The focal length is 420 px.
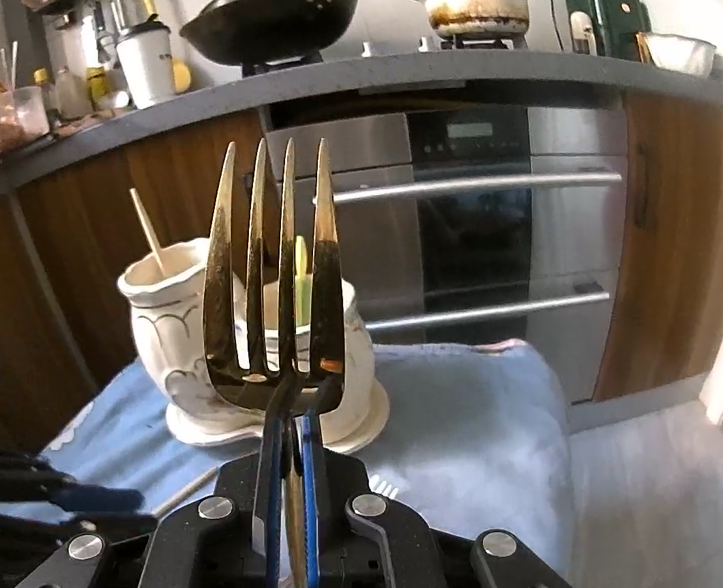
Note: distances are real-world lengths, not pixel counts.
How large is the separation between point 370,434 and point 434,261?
1.399 feet

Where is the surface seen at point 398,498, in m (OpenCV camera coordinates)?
(0.029, 0.136, 0.260)

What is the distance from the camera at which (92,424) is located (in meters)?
0.335

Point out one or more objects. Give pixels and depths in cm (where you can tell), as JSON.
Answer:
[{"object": "shiny gold metal fork", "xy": [287, 290]}, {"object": "white two-cup china holder", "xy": [184, 363], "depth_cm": 26.2}]

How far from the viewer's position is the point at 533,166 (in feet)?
1.990

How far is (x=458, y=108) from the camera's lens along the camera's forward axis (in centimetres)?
56.8

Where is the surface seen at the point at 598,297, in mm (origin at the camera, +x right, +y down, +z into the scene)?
(430, -1, 671)

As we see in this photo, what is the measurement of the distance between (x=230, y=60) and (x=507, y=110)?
20.96 inches

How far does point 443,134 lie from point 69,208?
618 millimetres

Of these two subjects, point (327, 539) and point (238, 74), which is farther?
point (238, 74)

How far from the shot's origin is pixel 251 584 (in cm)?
6.2

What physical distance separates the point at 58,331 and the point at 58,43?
3.085ft

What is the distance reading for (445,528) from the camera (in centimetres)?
23.3

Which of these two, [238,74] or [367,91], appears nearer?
[367,91]

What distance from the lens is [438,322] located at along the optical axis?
26.62 inches

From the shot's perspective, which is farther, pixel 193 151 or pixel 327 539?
pixel 193 151

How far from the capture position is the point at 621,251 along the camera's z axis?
2.214 ft

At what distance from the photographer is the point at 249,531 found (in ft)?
0.235
